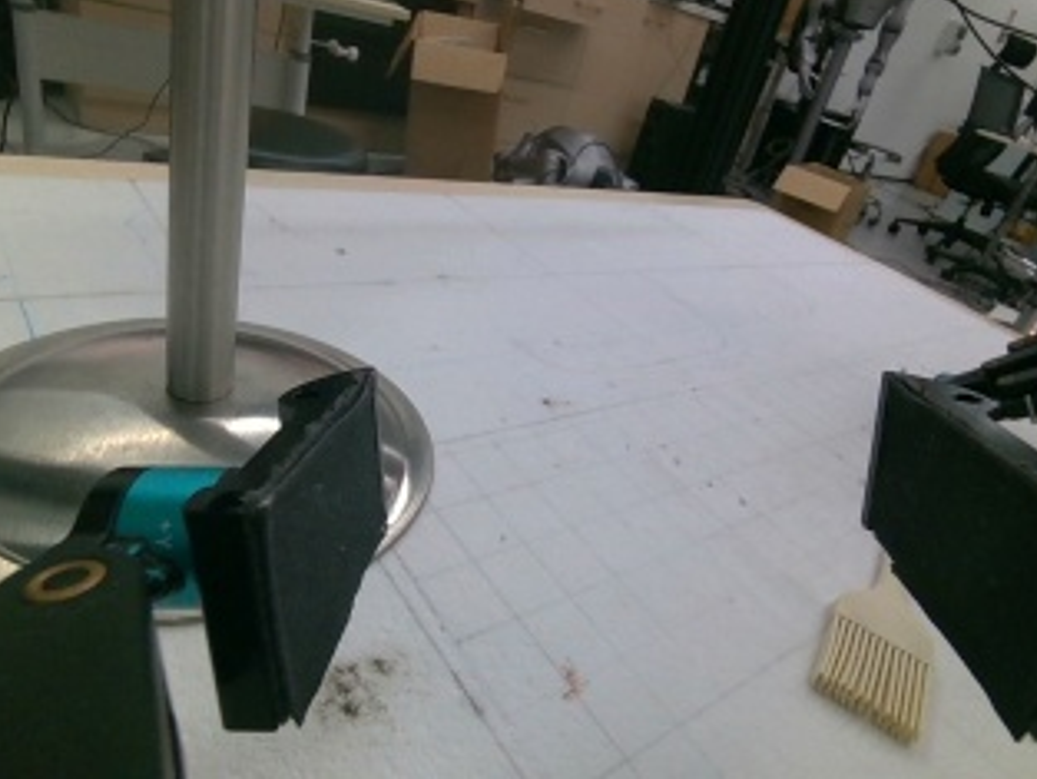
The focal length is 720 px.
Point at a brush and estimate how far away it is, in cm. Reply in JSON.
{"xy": [876, 654], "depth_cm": 22.9}
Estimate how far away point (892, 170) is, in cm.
445.8
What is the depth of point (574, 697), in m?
0.187
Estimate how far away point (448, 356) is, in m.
0.321
